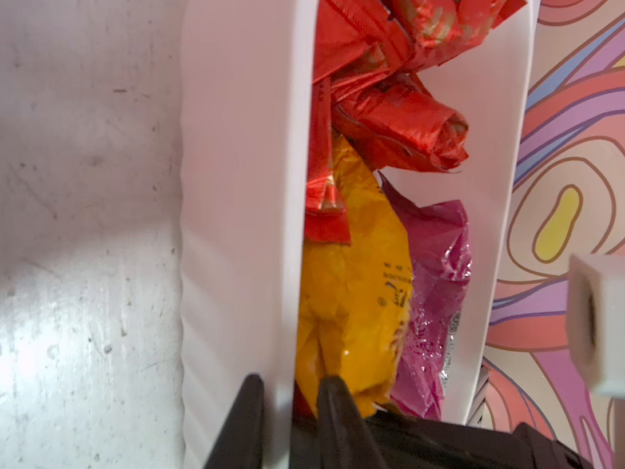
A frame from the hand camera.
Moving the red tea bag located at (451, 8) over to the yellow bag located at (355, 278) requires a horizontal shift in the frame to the left.
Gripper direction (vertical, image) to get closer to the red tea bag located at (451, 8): up.
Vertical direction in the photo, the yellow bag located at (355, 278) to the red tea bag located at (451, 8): up.
